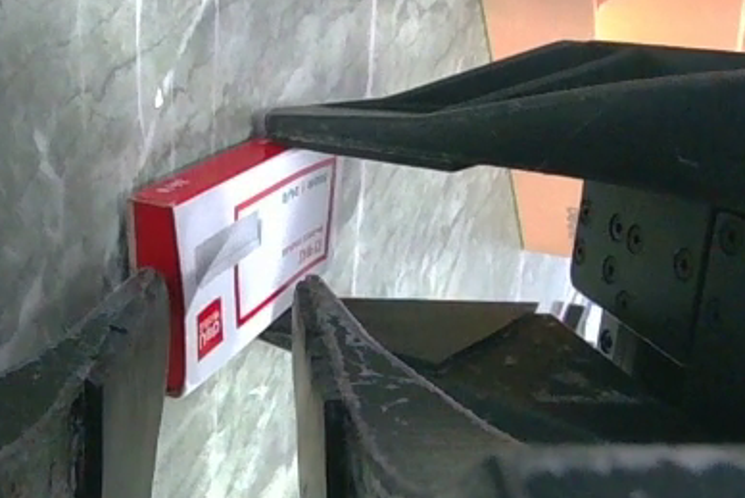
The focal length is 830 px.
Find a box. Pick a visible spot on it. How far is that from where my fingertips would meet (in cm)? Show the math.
Where the fingertips would meet: pixel (228, 287), depth ~ 14.9 cm
Box: pixel (227, 222), depth ~ 16.2 cm
Forward = object depth - fingertip depth = 16.2 - 14.9 = 1.3 cm
Right of the fingertips ~ -0.1 cm
Down from the fingertips ~ -1.1 cm
Distance = sqrt(forward**2 + right**2 + down**2) = sqrt(1.3**2 + (-0.1)**2 + (-1.1)**2) = 1.7 cm
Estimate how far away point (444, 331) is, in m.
0.187
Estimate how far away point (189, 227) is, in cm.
15.1
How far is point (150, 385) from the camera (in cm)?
12.5
